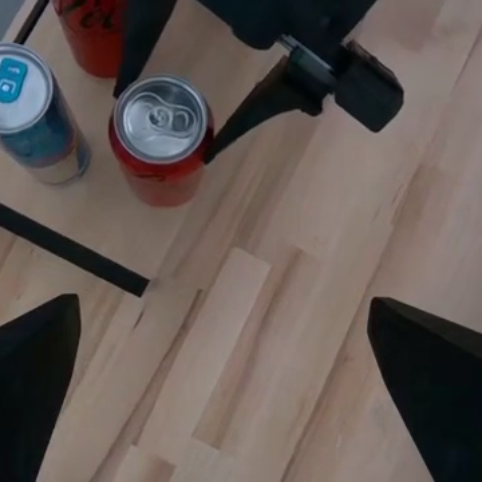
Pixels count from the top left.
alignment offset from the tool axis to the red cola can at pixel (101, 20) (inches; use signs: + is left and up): [3, 4]
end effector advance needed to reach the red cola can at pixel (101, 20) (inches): 9
